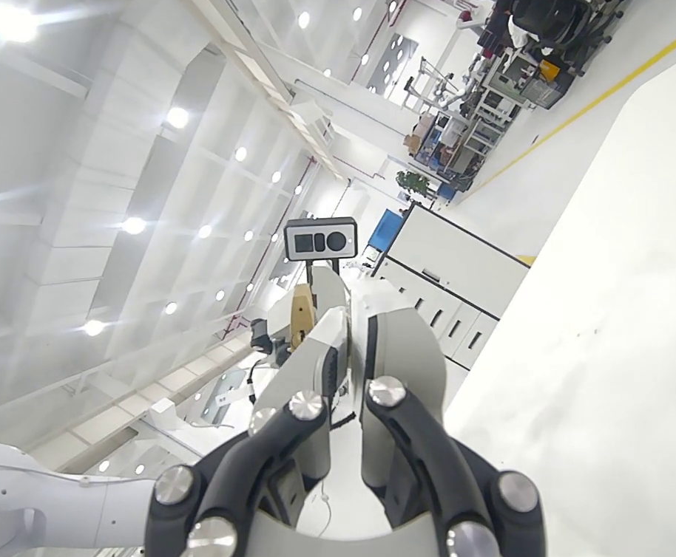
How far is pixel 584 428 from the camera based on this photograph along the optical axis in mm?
270

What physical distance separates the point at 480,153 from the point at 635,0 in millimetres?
2984

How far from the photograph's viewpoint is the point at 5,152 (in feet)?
8.855

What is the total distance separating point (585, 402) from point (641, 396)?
2.13 inches

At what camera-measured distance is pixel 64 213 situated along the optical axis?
3307mm

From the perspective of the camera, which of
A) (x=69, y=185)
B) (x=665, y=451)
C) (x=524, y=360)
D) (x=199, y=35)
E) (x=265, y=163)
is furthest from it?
(x=265, y=163)

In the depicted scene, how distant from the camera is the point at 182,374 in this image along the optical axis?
595.5 centimetres

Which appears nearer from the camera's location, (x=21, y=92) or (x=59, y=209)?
(x=21, y=92)

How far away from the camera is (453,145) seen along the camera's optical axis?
19.986 ft

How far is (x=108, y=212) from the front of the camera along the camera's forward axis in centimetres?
373.6

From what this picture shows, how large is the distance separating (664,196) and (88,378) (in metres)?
5.785

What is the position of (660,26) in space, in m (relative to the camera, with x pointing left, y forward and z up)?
(-2.092, 2.211, 1.641)

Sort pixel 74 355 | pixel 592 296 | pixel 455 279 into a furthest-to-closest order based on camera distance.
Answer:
pixel 74 355 → pixel 455 279 → pixel 592 296

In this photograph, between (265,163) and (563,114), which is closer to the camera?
(563,114)

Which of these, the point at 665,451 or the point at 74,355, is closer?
the point at 665,451

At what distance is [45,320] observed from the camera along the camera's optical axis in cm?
364.3

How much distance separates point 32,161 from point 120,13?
149.9cm

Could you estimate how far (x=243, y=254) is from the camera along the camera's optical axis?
6.746m

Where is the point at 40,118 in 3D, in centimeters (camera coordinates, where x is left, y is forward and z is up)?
(249.1, 283.5, 136.0)

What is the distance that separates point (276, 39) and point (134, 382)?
541.0 cm

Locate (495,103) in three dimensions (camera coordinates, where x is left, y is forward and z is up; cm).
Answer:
(-248.3, 561.2, 272.6)

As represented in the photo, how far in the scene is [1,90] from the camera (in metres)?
2.476

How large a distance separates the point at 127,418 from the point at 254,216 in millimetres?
3960
